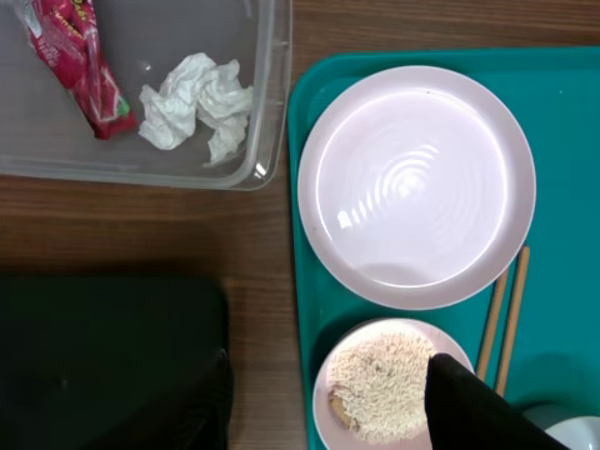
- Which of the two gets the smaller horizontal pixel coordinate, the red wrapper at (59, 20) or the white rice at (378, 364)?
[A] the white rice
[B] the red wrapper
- [B]
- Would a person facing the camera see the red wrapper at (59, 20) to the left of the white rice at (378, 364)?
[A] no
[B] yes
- [A]
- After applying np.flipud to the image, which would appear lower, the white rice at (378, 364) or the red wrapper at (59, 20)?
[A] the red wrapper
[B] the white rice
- [A]
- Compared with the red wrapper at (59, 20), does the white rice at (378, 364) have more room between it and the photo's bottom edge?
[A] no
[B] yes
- [A]
